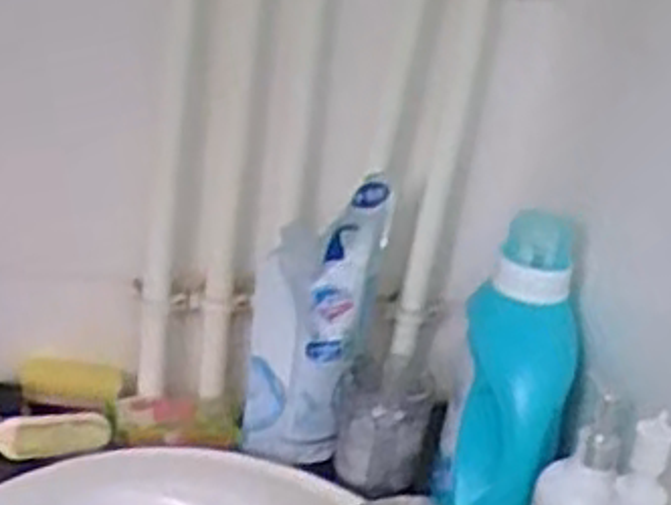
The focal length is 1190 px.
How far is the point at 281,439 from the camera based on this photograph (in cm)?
103.0

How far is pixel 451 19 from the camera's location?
3.126ft

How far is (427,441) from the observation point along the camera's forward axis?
103.5 centimetres

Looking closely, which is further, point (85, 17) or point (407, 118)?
point (407, 118)

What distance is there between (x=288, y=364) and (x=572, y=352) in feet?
0.829

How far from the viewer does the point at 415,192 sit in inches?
40.67

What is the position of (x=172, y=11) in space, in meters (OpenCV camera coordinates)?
(-0.122, -0.181, 0.887)

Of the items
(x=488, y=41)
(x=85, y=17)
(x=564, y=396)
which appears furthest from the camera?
(x=488, y=41)

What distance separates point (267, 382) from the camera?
101.1cm

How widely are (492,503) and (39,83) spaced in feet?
1.521

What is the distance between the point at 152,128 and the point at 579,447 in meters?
0.448

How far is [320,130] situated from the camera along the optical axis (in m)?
1.023

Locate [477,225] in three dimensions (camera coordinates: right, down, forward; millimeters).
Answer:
(128, -25, 1065)

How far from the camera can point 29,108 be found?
35.10 inches

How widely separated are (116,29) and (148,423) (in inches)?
13.95

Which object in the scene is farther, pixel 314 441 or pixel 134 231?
pixel 134 231

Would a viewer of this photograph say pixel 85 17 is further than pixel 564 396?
No

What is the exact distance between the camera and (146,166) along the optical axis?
41.82 inches

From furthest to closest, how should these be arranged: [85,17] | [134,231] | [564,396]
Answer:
[134,231]
[564,396]
[85,17]

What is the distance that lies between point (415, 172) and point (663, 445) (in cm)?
36.6

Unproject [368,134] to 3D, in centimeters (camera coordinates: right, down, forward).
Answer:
(2.9, -10.3, 102.8)

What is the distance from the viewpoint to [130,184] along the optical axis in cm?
107.9

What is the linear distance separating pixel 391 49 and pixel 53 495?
44.8 cm
